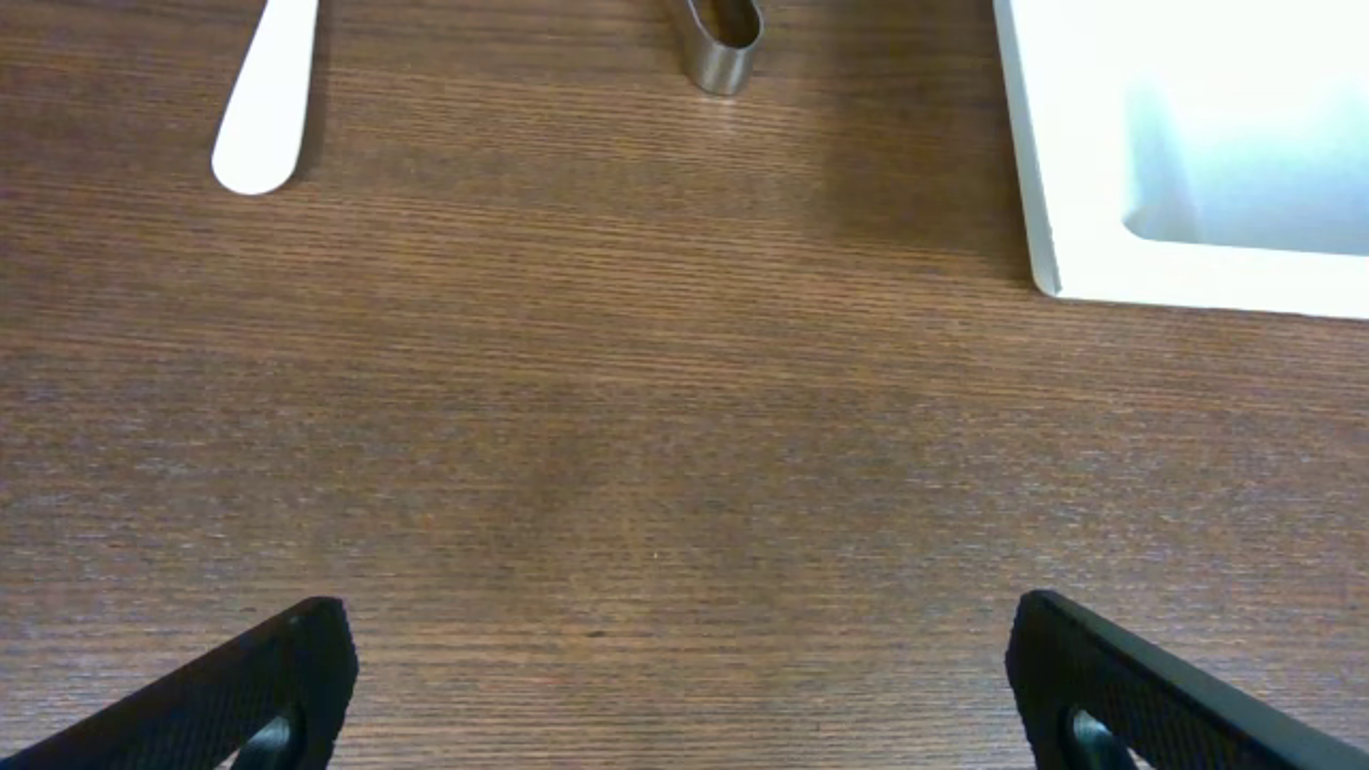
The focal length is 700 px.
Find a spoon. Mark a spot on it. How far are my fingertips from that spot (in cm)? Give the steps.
Where the fingertips would meet: at (679, 633), depth ~ 9.5 cm
Spoon: at (259, 142), depth ~ 19.5 cm
Forward = object depth - fingertip depth = 19.5 - 9.5 = 10.0 cm
Right of the fingertips ~ -12.0 cm
Down from the fingertips ~ -10.3 cm
Total distance = sqrt(forward**2 + right**2 + down**2) = sqrt(10.0**2 + (-12.0)**2 + (-10.3)**2) = 18.7 cm
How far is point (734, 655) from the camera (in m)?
0.168
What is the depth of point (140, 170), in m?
0.193
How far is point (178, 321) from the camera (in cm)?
18.1
